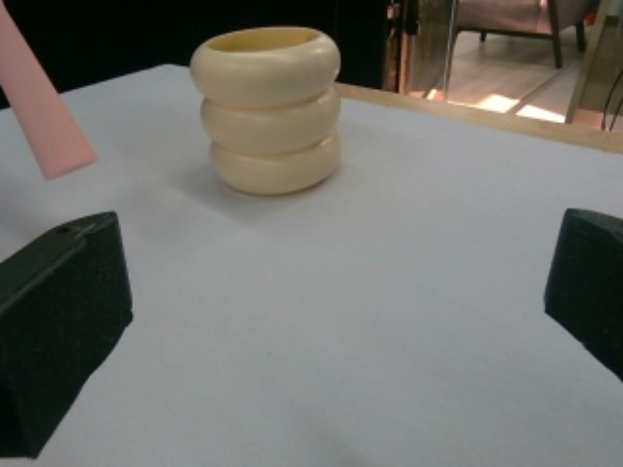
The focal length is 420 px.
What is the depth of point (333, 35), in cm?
136.2
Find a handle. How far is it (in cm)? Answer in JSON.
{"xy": [63, 150], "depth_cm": 21.8}
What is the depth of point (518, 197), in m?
0.288
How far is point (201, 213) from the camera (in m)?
0.297
